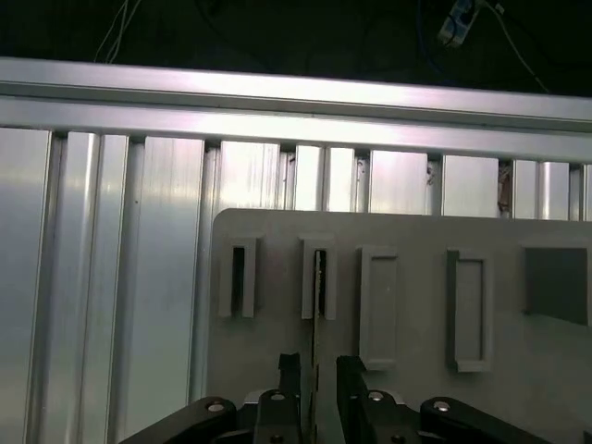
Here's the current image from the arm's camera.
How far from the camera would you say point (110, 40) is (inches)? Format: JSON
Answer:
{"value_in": 40.7}
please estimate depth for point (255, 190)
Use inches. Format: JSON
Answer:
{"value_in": 7.6}
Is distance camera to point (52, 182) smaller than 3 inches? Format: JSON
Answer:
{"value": false}
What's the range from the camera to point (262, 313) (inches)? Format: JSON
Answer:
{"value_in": 7.2}
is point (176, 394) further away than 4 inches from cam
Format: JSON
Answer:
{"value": true}
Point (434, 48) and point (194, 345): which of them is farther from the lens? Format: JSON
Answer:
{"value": "point (434, 48)"}
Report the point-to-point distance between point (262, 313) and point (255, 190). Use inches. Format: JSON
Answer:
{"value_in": 2.5}
